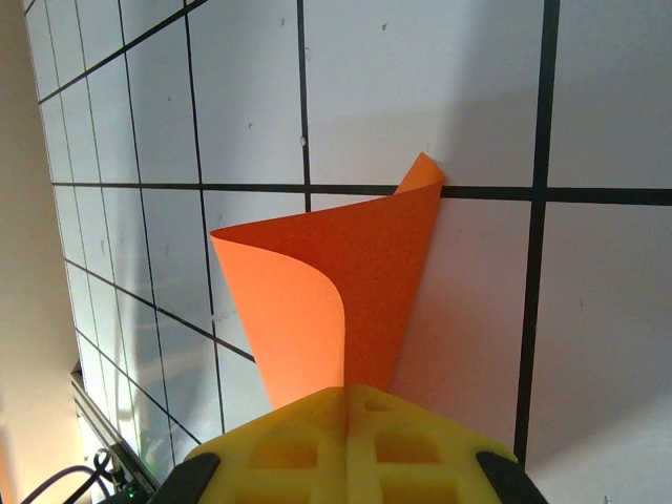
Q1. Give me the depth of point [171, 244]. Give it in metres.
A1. 0.300 m

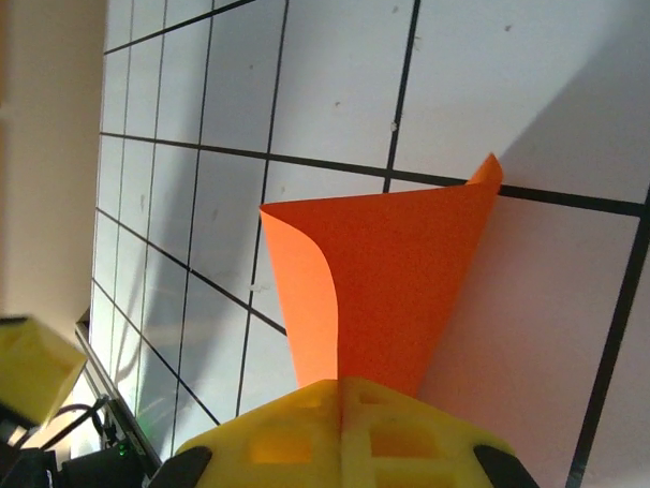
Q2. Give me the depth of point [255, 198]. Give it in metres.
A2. 0.275 m

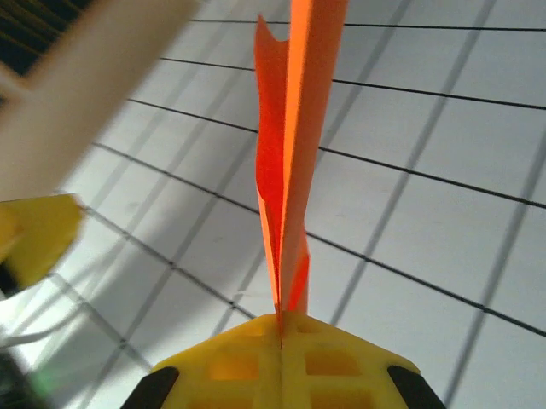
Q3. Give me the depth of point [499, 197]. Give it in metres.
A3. 0.293 m

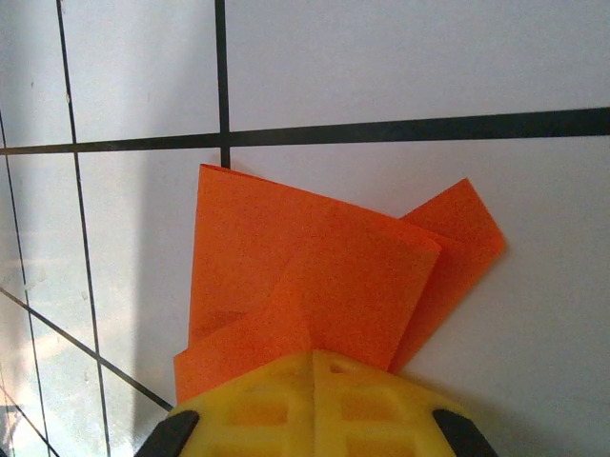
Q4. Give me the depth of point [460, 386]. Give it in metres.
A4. 0.072 m

